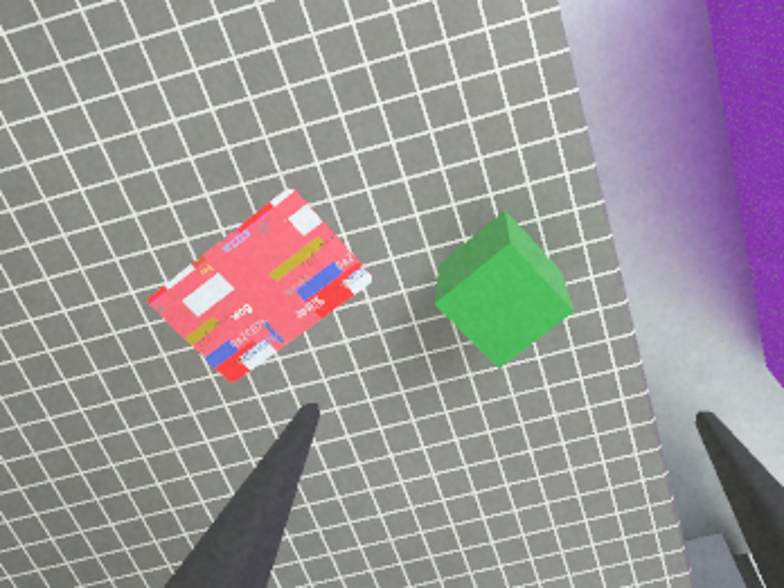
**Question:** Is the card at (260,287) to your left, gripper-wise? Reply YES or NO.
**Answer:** YES

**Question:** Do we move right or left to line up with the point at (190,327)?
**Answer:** left

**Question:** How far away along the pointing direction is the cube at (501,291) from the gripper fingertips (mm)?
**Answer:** 101 mm

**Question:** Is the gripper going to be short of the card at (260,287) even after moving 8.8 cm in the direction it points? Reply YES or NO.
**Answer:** YES

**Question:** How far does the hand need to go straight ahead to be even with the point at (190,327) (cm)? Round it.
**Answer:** 14 cm

